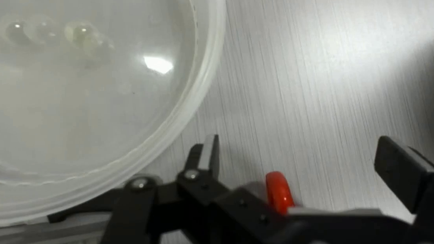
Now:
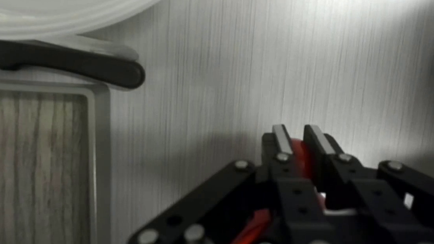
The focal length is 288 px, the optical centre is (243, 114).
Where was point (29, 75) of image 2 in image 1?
[74, 222]
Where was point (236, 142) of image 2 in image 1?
hidden
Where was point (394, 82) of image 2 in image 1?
hidden
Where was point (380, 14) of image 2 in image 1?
[363, 91]
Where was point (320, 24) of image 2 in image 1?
[313, 113]
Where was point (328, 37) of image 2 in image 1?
[323, 122]
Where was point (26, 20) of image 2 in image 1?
[71, 190]
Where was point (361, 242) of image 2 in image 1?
on the gripper
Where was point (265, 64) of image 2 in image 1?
[274, 160]
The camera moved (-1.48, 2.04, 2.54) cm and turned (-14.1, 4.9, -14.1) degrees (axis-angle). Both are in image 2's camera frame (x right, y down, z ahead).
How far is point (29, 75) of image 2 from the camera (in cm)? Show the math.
In image 1: (74, 222)
Lens distortion: small
Corrected for the turn = (74, 222) rotated by (14.1, -4.9, 14.1) degrees = (34, 104)
Parallax in y = 104 - 75 = 29 px
Pixels from centre = 104 - 114 = -10 px
Depth = (focal length · move down - pixels from centre · move ahead) / parallax = (288 · 2.04 - (-10) · 2.54) / 29 = (587.52 - (-25.4)) / 29 = 612.92 / 29 = 21.1 cm
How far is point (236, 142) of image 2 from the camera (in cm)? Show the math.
In image 1: hidden, so can't triangulate
Depth ≈ 23.1 cm
